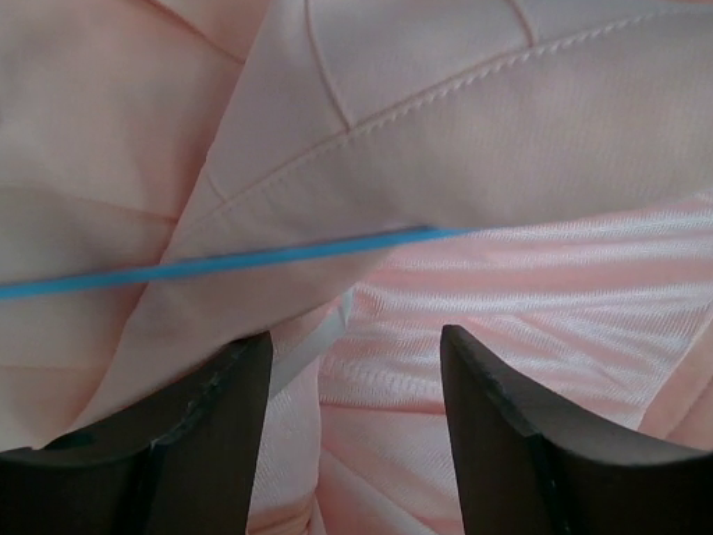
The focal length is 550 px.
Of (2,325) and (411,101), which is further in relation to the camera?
(2,325)

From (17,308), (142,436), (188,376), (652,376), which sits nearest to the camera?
(142,436)

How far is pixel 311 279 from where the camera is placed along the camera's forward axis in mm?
129

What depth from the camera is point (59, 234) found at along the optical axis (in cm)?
13.2

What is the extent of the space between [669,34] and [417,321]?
0.113 m

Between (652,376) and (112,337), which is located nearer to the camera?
(112,337)

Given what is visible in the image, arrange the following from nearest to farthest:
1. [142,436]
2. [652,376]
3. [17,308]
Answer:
[142,436]
[17,308]
[652,376]

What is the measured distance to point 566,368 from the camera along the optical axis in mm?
192

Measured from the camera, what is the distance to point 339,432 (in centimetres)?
18.4

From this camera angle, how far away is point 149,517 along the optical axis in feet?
0.217

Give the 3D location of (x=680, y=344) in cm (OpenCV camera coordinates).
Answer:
(11.9, 2.8, 19.6)

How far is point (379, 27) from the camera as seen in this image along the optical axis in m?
0.116

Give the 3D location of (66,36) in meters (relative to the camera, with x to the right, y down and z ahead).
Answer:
(-0.069, -0.055, 0.130)

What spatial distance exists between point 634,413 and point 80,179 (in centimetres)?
19.6

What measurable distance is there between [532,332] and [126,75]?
0.486 feet

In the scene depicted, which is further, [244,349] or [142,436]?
[244,349]

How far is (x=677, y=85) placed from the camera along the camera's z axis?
0.105 m

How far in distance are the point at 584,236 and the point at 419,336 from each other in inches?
2.61

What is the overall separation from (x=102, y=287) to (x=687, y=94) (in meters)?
0.140

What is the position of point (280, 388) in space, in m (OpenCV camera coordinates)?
(-0.022, 0.035, 0.156)

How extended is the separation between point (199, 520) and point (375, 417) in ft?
0.346

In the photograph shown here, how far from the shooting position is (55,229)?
0.131 metres

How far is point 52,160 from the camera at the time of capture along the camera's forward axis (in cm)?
12.8
